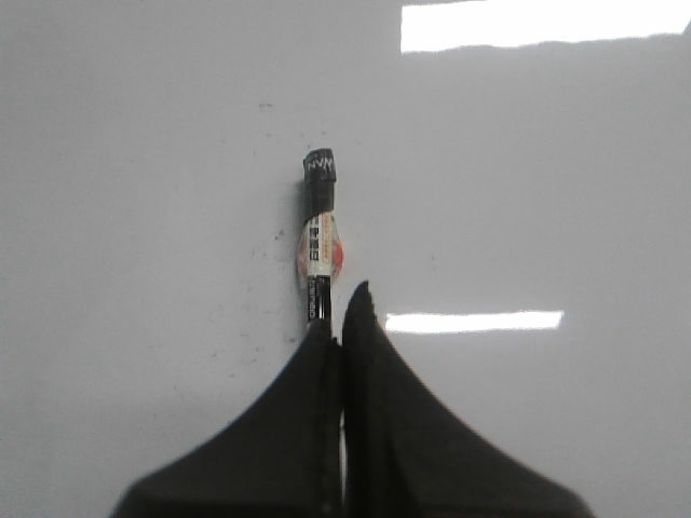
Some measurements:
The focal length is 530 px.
the surface at (118, 425) distance from lens - 323 millimeters.
the surface at (370, 473)-the surface at (248, 57) closer to camera - The surface at (370, 473).
estimated depth of the surface at (544, 444) - 319 millimeters.
estimated depth of the surface at (538, 105) - 370 millimeters.
distance from camera to the surface at (188, 407) - 326 millimeters.
the surface at (58, 264) depth (from camera) - 345 millimeters.
spatial distance the surface at (118, 425) to the surface at (544, 444) - 257 millimeters.
